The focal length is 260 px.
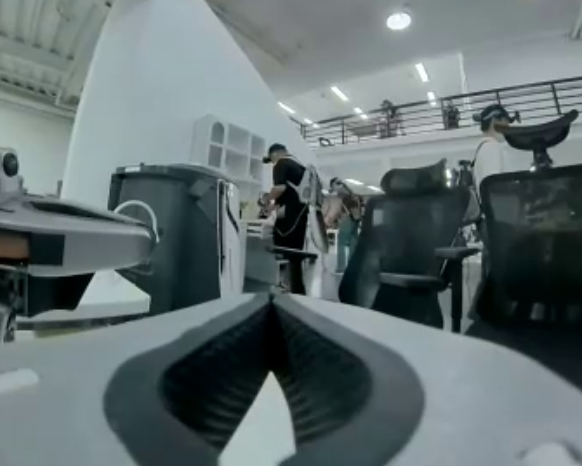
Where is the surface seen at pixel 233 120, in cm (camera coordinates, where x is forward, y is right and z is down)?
(323.0, -76.5, -148.5)

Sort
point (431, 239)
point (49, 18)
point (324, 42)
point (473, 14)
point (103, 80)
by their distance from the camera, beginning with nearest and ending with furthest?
point (431, 239), point (103, 80), point (49, 18), point (473, 14), point (324, 42)

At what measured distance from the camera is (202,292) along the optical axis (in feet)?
4.71

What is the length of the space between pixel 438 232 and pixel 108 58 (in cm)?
205.7

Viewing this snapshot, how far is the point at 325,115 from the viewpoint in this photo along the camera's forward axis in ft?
30.39

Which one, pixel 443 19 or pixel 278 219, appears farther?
pixel 443 19

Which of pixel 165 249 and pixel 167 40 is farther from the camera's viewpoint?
pixel 167 40

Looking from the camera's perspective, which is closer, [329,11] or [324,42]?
[329,11]

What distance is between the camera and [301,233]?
99.19 inches

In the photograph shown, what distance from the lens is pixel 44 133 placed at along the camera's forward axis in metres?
3.19

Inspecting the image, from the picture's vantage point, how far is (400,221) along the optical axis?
115.8 cm

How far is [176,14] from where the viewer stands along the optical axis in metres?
2.25

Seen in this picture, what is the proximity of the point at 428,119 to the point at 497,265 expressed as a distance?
19.977 feet

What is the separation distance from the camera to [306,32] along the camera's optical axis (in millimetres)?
5500

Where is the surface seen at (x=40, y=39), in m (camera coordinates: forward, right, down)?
(1.775, -3.071, -2.173)

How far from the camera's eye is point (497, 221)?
0.98m

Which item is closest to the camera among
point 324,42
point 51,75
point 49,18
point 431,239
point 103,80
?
point 431,239

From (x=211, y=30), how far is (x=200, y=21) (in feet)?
0.62

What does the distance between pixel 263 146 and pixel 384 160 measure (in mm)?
3615

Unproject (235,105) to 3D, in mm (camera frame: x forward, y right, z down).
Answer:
(3207, -747, -1714)

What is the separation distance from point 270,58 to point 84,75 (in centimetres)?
576.9

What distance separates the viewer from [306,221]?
2.52m

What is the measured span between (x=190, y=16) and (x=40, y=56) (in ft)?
7.00
